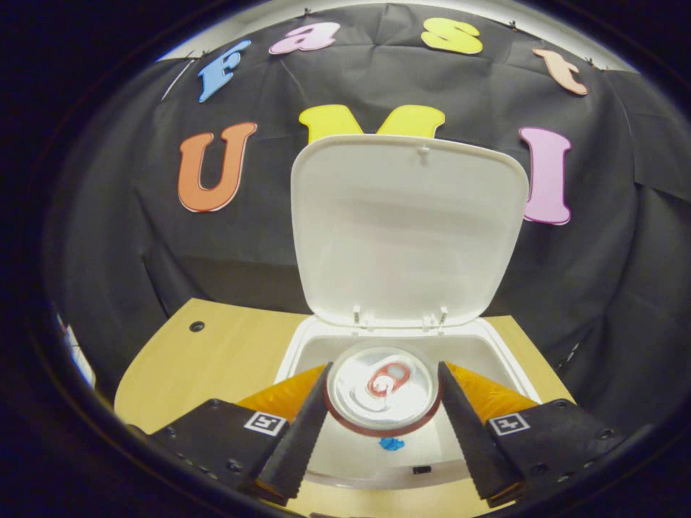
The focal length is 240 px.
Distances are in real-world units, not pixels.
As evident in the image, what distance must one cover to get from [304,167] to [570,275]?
0.76 m

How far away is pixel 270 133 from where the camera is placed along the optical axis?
0.48 metres

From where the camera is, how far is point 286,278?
2.012 feet

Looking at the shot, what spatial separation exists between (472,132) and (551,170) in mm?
229

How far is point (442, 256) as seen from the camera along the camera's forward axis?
171 mm

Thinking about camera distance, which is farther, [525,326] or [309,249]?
[525,326]

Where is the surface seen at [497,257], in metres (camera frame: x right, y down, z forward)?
(0.125, -0.002, 0.162)

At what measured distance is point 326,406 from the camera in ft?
0.34

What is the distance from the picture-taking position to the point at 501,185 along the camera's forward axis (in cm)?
13.1

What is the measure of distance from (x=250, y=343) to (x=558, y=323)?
3.132 ft

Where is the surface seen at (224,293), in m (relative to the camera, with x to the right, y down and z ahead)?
(-0.412, 0.124, 0.685)

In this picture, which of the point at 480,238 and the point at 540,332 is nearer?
the point at 480,238

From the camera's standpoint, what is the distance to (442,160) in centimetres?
13.0

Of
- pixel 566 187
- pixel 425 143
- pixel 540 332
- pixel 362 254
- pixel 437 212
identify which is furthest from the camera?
pixel 540 332

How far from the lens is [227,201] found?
56.6cm

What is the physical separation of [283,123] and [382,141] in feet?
1.61

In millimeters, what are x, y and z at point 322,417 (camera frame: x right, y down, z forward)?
(-18, 93, 93)

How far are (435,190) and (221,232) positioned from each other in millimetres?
627

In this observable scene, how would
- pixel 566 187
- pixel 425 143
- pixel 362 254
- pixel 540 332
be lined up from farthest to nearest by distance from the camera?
pixel 540 332 → pixel 566 187 → pixel 362 254 → pixel 425 143

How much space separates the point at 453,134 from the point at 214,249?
0.73 m

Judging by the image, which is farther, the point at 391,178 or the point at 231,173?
the point at 231,173

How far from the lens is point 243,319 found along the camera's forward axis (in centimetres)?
61.6

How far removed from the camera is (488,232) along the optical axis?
15.2 centimetres
